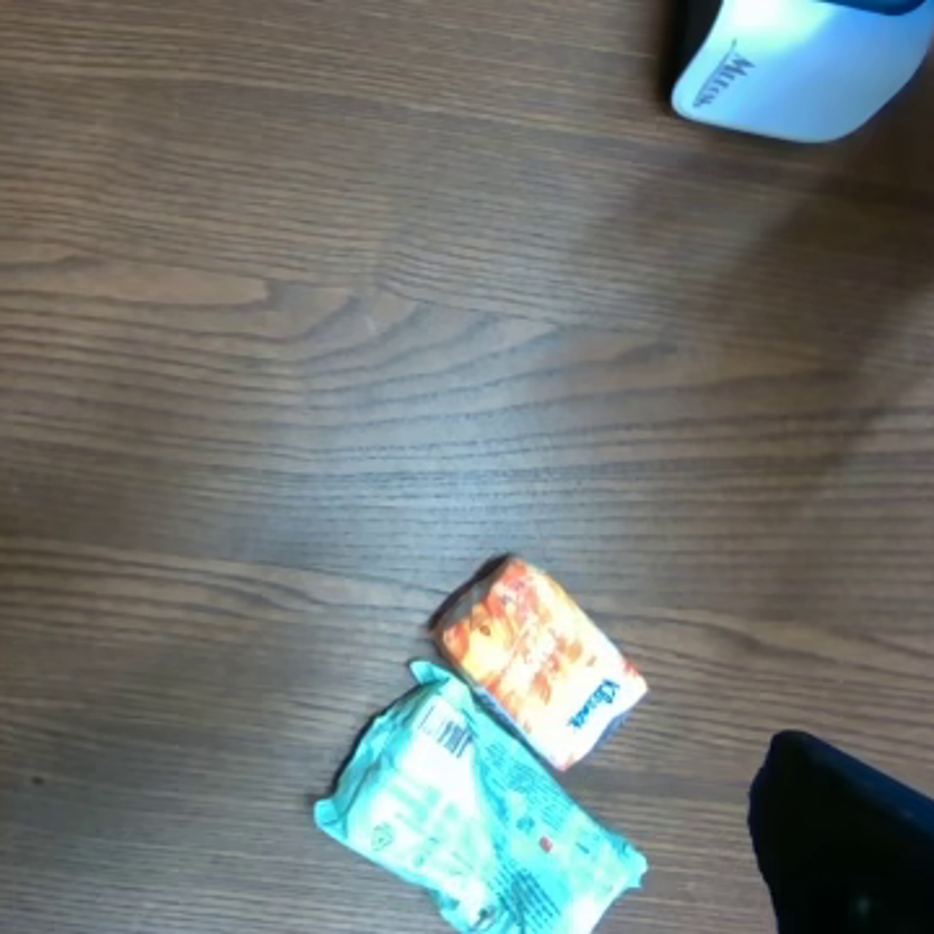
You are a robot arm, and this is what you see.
**Question:** What depth would a depth sensor at the camera report for the teal packet at (x=452, y=808)?
1) 336 millimetres
2) 589 millimetres
**Answer:** 1) 336 millimetres

**Question:** What depth would a depth sensor at the camera report for the small orange packet at (x=520, y=639)?
1) 536 millimetres
2) 213 millimetres
3) 338 millimetres
**Answer:** 3) 338 millimetres

**Question:** Would the gripper have to move left or right to meet the teal packet at (x=452, y=808)?
1) right
2) left
**Answer:** 1) right

